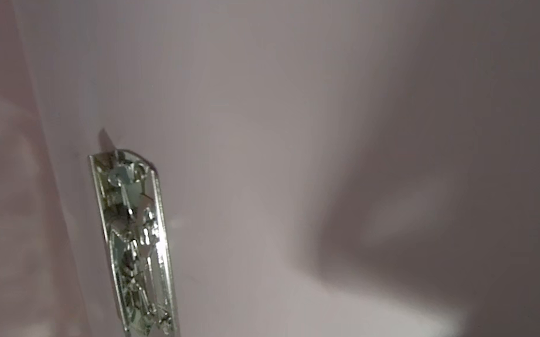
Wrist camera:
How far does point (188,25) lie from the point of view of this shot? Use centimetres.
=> Approx. 10.1 cm
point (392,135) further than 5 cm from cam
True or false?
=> True
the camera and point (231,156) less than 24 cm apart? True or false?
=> True
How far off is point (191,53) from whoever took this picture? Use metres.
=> Approx. 0.104 m
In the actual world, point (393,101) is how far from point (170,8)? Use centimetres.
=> Approx. 6.1 cm
